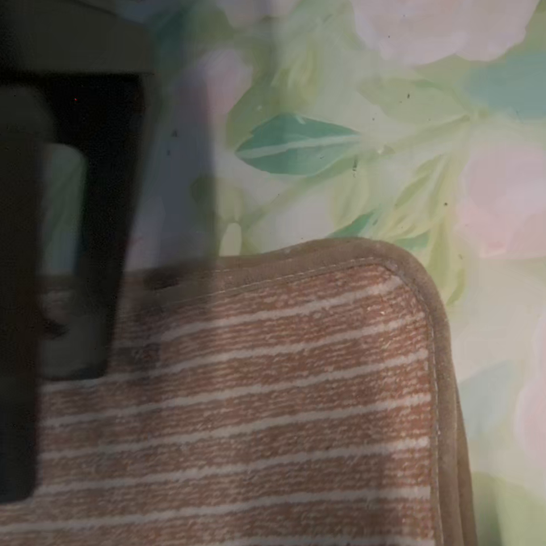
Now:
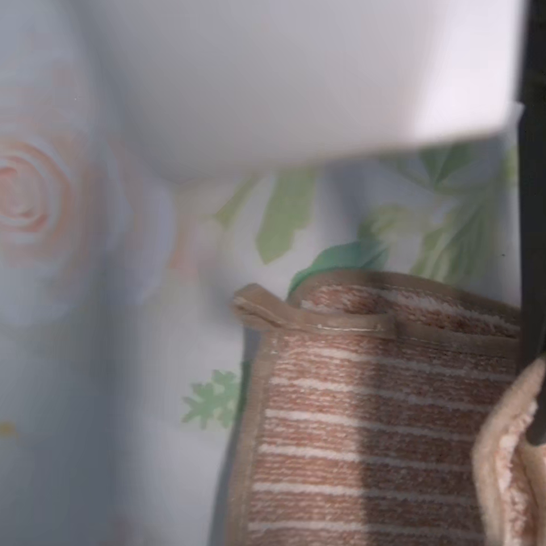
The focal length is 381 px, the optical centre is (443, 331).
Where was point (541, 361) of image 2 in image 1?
moved
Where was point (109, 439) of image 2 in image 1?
out of view
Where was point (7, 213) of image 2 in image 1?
out of view
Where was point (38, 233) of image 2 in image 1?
out of view
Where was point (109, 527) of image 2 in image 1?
out of view
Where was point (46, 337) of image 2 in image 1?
out of view
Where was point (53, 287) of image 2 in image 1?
out of view
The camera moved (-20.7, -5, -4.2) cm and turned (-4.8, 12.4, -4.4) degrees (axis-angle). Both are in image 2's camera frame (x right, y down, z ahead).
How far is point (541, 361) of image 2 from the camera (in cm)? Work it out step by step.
Same point in image 1: it moved, so can't triangulate
Estimated depth ~ 10.3 cm
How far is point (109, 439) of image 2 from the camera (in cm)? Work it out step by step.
Same point in image 1: out of view, so can't triangulate
Estimated depth ~ 14.7 cm
